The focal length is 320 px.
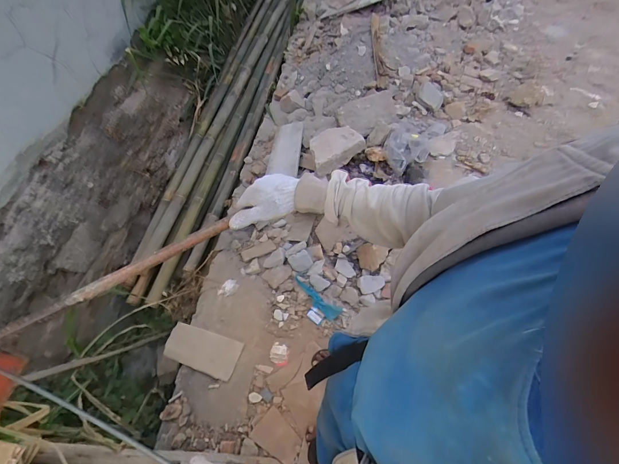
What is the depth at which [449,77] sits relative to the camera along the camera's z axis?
216.3cm

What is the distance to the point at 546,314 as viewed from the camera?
18.4cm

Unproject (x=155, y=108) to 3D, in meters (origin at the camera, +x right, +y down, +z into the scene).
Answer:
(-0.931, -0.745, 1.932)

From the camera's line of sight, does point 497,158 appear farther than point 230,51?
No

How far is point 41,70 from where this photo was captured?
1.338m

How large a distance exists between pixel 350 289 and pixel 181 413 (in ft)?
2.853

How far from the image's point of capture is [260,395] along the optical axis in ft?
4.326

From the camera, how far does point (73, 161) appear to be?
4.938 ft

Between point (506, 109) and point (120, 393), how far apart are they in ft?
8.996

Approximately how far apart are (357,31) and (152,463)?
232.2 cm

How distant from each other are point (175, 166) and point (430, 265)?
218.6 centimetres

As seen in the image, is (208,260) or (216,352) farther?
(208,260)

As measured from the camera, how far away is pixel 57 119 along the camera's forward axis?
1.453 m

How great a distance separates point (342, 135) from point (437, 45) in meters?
1.348

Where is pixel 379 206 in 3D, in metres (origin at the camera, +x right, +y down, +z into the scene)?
(0.106, -0.039, 0.487)

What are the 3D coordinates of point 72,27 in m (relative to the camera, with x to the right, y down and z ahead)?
(-1.038, -0.896, 1.401)

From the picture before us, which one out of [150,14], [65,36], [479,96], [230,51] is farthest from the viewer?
[230,51]

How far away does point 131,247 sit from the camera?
75.19 inches

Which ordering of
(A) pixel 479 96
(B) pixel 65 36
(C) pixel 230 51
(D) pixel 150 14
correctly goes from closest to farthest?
1. (B) pixel 65 36
2. (D) pixel 150 14
3. (A) pixel 479 96
4. (C) pixel 230 51

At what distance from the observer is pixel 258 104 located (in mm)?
2289

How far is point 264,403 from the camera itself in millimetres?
1307

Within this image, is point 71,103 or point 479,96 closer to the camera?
point 71,103
